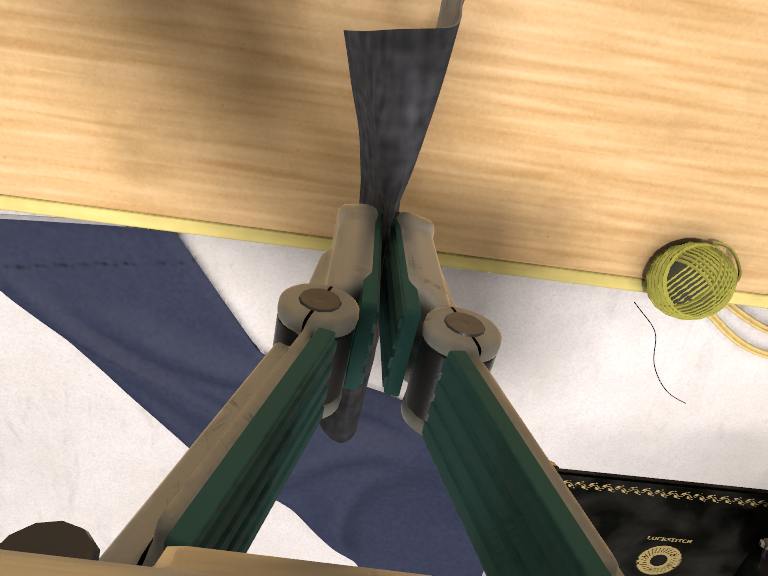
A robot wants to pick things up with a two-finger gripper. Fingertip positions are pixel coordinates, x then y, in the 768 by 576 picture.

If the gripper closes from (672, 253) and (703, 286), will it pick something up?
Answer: No

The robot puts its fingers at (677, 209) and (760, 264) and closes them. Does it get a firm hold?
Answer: No

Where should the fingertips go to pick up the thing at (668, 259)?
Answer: [[634, 311], [742, 226]]

